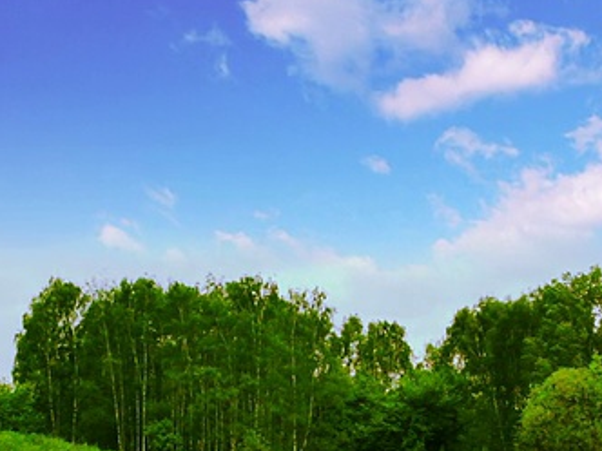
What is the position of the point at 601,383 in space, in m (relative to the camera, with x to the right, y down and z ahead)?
(20.23, 10.67, 47.12)

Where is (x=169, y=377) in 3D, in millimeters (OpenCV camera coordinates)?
(-13143, 15303, 70661)

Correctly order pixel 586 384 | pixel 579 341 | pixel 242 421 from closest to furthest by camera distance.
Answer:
1. pixel 586 384
2. pixel 579 341
3. pixel 242 421

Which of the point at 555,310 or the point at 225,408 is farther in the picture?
the point at 225,408

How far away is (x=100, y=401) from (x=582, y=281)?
50.0 metres

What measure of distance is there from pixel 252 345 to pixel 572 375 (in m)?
35.2

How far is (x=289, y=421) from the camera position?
73905 mm

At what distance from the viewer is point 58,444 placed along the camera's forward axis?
126 ft

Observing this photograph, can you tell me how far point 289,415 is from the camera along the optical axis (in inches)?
2820

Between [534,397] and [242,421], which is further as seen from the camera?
[242,421]

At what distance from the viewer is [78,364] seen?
75.1 m

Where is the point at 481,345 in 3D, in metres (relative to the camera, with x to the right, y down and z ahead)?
(18.20, 12.13, 70.82)

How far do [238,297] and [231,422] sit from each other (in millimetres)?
13693

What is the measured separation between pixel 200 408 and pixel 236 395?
3905 mm

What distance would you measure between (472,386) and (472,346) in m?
3.97

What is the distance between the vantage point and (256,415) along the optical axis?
72.7m

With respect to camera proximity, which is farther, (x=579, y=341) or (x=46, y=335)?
(x=46, y=335)

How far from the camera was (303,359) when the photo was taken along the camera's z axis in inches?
2925

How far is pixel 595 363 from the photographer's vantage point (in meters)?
48.8

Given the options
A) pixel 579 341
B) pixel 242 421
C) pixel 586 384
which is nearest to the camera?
pixel 586 384

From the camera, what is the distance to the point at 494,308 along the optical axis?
229ft

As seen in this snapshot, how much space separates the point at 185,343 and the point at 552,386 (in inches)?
1515

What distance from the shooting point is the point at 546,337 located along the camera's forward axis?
6321cm
